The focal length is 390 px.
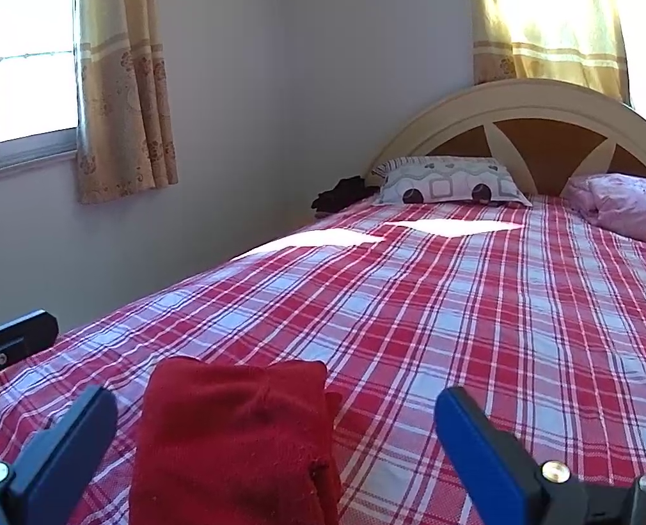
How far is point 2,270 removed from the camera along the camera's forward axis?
3.257 ft

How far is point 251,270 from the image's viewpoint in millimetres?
842

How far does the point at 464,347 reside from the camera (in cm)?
54.0

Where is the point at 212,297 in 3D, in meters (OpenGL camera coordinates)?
(-0.208, -0.066, -0.715)

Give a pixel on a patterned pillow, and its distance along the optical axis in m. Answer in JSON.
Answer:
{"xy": [451, 182], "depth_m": 1.417}

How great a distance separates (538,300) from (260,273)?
1.877 feet

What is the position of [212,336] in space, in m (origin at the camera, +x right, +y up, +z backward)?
(-0.170, -0.116, -0.585)

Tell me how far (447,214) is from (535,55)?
1002 millimetres

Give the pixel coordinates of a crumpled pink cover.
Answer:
(643,208)

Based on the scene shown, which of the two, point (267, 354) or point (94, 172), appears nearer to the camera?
point (267, 354)

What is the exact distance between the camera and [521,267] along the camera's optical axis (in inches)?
32.98

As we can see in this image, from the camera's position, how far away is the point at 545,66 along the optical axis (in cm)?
145.3

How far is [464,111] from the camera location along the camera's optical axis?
171.0 centimetres

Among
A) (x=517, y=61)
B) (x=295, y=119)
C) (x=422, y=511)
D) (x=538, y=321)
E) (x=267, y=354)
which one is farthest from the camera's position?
(x=295, y=119)

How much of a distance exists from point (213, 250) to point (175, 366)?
148.9cm

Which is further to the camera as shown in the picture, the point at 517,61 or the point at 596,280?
the point at 517,61

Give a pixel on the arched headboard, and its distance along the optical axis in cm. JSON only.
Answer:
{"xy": [540, 112], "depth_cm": 150.9}

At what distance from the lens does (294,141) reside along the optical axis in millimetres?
2278

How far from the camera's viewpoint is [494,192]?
1.385 meters

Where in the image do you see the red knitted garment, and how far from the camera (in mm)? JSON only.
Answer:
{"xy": [233, 457], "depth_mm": 301}

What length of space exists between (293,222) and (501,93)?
1.420m
